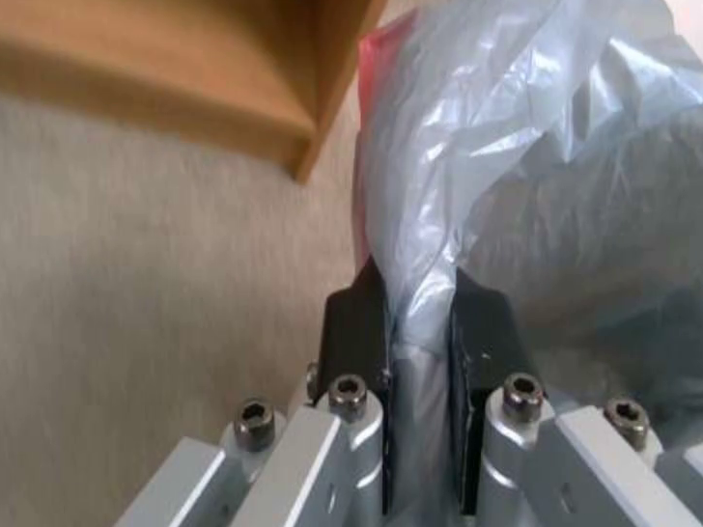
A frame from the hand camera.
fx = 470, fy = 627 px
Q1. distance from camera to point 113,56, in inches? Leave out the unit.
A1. 15.2

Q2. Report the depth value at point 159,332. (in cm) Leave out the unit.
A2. 39.3

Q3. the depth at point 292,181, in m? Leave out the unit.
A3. 0.501

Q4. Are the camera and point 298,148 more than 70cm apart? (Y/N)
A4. N

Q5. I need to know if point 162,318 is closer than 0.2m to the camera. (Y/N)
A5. N

